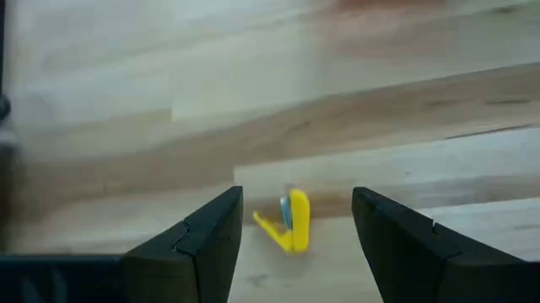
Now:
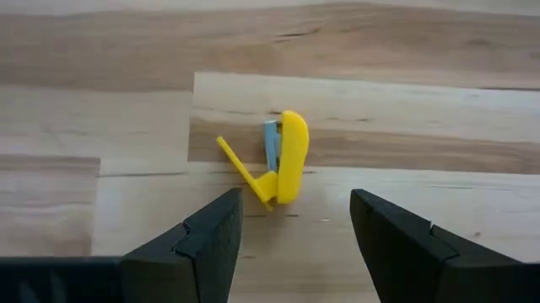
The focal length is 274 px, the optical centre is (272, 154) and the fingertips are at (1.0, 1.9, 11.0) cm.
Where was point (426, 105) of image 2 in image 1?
[401, 161]
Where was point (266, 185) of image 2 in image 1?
[286, 239]
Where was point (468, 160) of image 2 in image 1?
[441, 198]
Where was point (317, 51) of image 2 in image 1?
[313, 137]
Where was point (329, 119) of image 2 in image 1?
[327, 184]
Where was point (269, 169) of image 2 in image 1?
[288, 228]
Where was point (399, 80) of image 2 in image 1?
[377, 146]
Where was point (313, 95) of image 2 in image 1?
[314, 169]
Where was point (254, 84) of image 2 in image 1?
[273, 169]
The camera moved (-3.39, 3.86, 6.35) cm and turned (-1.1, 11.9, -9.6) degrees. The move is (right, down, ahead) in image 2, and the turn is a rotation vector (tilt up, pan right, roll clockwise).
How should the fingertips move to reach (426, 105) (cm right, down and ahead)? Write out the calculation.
Same point in image 1: (401, 161)
Lens distortion: small
Corrected for the turn = (401, 161) rotated by (1.1, -11.9, 9.6) degrees = (335, 171)
Shift in x = 335 - 426 = -91 px
Pixels from centre = 335 - 272 = 63 px
Depth = (focal length × move right - pixels from centre × move ahead) / shift = (274 × (-3.39) - 63 × 6.35) / (-91) = (-928.86 - 400.05) / (-91) = -1328.91 / (-91) = 14.6 cm
Right of the camera = (x - centre x) × depth / focal length = (426 - 272) × 14.6 / 274 = 8.2 cm
Down from the camera = (y - centre y) × depth / focal length = (105 - 154) × 14.6 / 274 = -2.6 cm
Offset = (right, down, depth) - fingertips = (8.2, -2.6, 14.6) - (1.0, 1.9, 11.0) = (7.2, -4.5, 3.6) cm
Between the fingers? no
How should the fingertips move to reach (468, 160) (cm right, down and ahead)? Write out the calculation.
Same point in image 1: (441, 198)
Lens distortion: small
Corrected for the turn = (441, 198) rotated by (1.1, -11.9, 9.6) degrees = (362, 209)
Shift in x = 362 - 468 = -106 px
Pixels from centre = 362 - 272 = 90 px
Depth = (focal length × move right - pixels from centre × move ahead) / shift = (274 × (-3.39) - 90 × 6.35) / (-106) = (-928.86 - 571.5) / (-106) = -1500.36 / (-106) = 14.2 cm
Right of the camera = (x - centre x) × depth / focal length = (468 - 272) × 14.2 / 274 = 10.2 cm
Down from the camera = (y - centre y) × depth / focal length = (160 - 154) × 14.2 / 274 = 0.3 cm
Offset = (right, down, depth) - fingertips = (10.2, 0.3, 14.2) - (1.0, 1.9, 11.0) = (9.2, -1.6, 3.2) cm
Between the fingers? no
